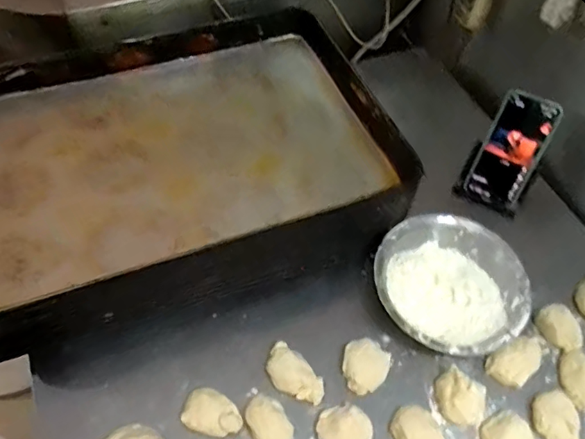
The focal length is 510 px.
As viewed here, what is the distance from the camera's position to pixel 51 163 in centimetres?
70.4

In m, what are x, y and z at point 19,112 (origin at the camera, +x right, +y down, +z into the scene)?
(-0.407, -0.159, 0.762)

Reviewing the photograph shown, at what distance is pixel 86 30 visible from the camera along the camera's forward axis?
76.2cm

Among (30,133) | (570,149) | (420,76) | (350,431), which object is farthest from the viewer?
(420,76)

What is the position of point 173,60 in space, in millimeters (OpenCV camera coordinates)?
(-190, -255, 816)

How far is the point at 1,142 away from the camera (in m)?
0.72

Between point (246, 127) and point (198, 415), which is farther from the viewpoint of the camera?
point (246, 127)

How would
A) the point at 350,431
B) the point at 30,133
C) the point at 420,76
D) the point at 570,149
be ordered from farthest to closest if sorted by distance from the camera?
the point at 420,76, the point at 570,149, the point at 30,133, the point at 350,431

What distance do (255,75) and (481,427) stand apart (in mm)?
604

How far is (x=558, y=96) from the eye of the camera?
0.82 m

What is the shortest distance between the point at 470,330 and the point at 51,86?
700 millimetres

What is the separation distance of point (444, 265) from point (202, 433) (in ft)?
1.22

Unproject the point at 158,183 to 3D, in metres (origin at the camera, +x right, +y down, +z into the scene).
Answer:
(-0.183, -0.049, 0.699)

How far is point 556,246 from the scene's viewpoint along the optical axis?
0.81m

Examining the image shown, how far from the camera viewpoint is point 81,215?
0.65 m

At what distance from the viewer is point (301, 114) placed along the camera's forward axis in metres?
0.79

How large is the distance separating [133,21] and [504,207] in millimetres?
625

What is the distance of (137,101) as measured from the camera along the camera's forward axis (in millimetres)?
802

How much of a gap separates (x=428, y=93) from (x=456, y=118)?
0.07 metres

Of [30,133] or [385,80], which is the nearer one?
[30,133]

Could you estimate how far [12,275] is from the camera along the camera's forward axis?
593 mm

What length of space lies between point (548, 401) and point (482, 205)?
0.30m

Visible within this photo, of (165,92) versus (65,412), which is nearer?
(65,412)
